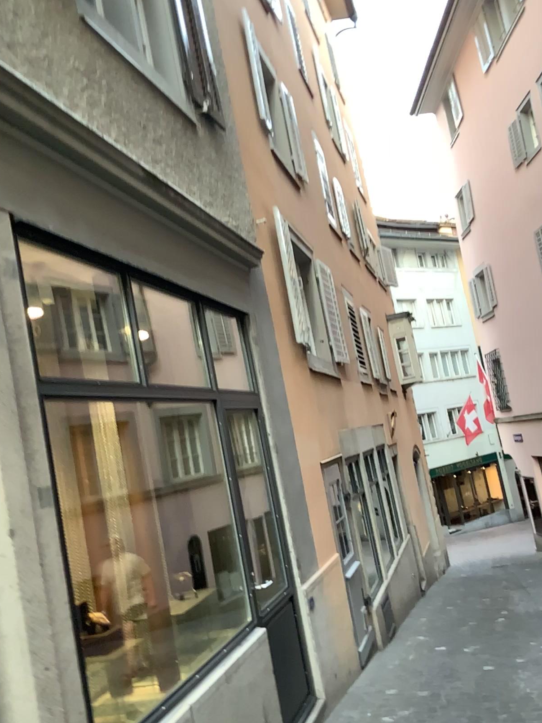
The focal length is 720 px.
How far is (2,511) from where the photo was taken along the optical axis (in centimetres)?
253

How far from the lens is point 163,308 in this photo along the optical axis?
181 inches

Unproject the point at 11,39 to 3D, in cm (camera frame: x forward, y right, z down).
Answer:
(319, -114, -142)

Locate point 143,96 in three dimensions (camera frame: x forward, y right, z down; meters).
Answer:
(4.47, -0.79, -1.64)

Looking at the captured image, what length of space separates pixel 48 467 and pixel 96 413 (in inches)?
61.4

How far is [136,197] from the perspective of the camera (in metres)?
4.07

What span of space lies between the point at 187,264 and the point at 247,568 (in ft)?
6.64

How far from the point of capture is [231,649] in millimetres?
4058

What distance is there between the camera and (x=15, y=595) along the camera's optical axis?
248 cm

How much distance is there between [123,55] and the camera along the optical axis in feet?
14.1

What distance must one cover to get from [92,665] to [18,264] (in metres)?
1.63

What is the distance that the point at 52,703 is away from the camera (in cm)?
251

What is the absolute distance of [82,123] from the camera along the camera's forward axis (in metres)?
3.53

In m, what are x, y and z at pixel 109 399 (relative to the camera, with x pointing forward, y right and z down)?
(3.33, -0.75, 0.18)

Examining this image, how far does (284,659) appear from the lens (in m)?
4.74
